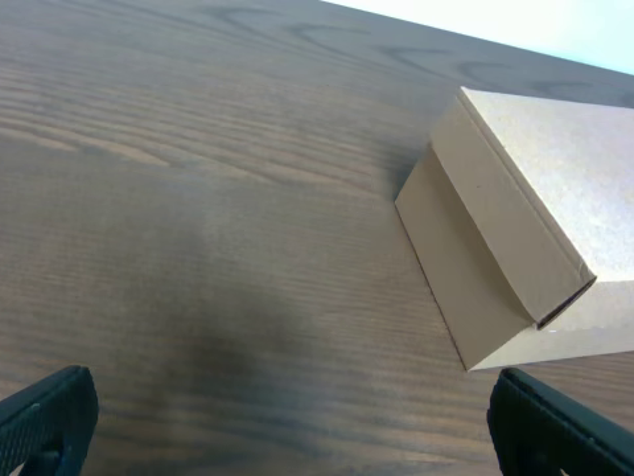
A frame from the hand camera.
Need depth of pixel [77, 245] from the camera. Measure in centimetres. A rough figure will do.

23 centimetres

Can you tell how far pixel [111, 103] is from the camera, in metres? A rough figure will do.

0.32 metres

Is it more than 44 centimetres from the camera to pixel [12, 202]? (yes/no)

no

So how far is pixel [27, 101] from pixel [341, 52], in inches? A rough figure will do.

12 inches

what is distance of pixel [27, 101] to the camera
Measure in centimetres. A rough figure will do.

29 centimetres

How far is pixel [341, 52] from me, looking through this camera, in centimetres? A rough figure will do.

47 centimetres

